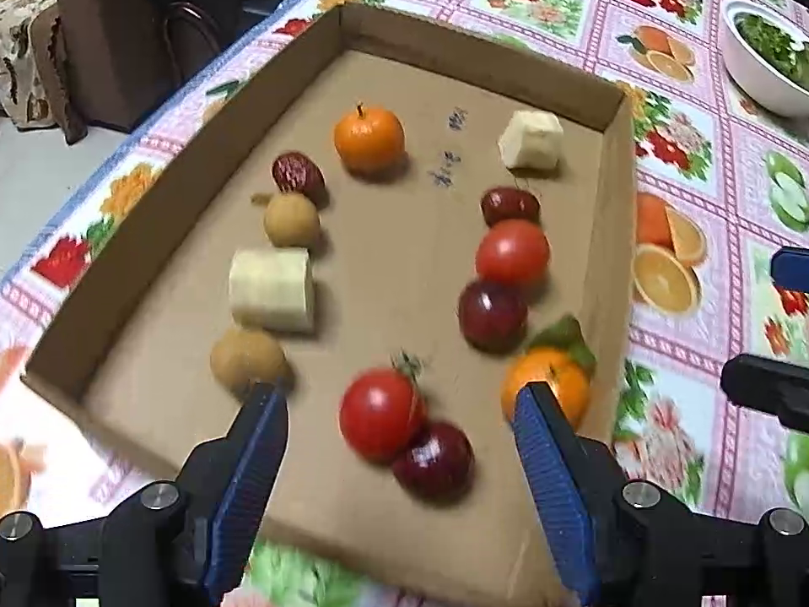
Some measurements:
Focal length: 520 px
Question: From the camera's view, to reach the cardboard tray at (619, 211), which way must the tomato at (380, 414) travel horizontally?
Answer: right

Question: With the gripper fingers opening to 2cm, is the tomato at (380, 414) narrow enough to fit between them? True or false?
Answer: false

Question: The tomato at (380, 414) is staying where it is; to get the cardboard tray at (619, 211) there, must it go farther from the camera or closer to it?
Answer: closer

Question: To get the cardboard tray at (619, 211) to the tomato at (380, 414), which way does it have to go in the frame: down or up?
Answer: down

